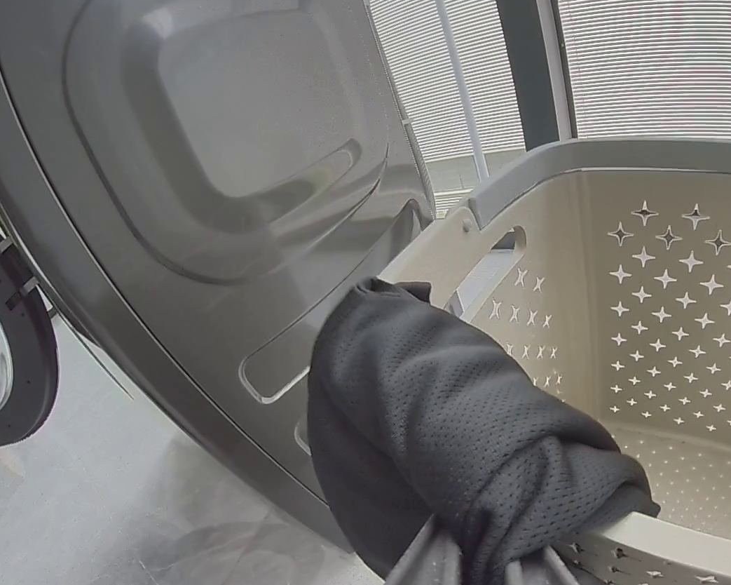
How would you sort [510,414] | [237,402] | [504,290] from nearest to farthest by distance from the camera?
[510,414], [504,290], [237,402]

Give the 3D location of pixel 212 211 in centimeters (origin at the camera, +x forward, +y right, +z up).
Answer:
(26.3, -11.1, 5.8)

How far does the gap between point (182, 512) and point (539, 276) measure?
2.269 ft

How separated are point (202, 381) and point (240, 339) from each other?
0.042 metres

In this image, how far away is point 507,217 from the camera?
0.744ft

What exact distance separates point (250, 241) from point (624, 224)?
293 millimetres

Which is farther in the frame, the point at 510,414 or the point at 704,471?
the point at 704,471

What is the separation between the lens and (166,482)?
0.659 metres

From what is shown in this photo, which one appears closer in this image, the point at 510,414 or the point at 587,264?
the point at 510,414

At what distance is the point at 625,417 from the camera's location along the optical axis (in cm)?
34.0

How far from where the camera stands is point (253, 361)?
0.291 meters

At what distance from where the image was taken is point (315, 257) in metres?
0.336

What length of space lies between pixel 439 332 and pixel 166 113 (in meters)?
0.242

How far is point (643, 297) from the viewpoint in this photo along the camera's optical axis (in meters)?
0.251

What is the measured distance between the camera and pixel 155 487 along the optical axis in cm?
65.8

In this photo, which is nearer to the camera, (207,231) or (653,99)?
(207,231)

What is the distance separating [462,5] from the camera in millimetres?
564

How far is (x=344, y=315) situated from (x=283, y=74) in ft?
0.863

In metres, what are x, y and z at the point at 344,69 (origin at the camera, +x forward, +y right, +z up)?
(0.339, -0.030, 0.219)

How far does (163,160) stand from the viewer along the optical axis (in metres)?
0.234

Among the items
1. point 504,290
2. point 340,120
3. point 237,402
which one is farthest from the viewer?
point 340,120

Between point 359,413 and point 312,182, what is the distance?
0.268 m

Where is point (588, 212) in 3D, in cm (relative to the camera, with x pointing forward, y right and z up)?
(24.7, 17.1, 6.7)
